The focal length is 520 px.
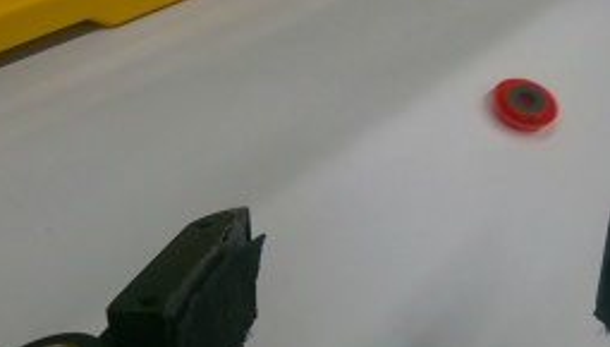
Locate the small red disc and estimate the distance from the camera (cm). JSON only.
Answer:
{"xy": [522, 104], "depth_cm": 21.8}

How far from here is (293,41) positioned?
249mm

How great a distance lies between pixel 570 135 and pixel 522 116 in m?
0.026

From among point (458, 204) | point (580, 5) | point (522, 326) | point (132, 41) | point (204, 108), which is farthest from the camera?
point (580, 5)

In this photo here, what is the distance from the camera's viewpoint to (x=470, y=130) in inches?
8.58

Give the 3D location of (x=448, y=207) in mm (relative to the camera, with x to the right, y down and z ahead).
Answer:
(55, 13, 194)

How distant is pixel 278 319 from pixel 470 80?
0.142 m

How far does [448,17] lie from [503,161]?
0.094 m

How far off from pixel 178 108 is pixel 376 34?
0.100 metres

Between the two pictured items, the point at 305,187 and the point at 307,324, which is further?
the point at 305,187

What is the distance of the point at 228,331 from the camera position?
8.5 centimetres

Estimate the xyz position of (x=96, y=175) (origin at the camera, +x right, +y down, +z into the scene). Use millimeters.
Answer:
(-74, 1, 202)

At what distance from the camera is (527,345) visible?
0.161m

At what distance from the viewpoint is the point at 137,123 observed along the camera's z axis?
218mm

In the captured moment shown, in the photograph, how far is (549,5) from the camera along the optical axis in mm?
274

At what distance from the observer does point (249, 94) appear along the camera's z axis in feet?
0.749

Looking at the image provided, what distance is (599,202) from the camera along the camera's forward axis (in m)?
0.196

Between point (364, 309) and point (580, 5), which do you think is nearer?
point (364, 309)
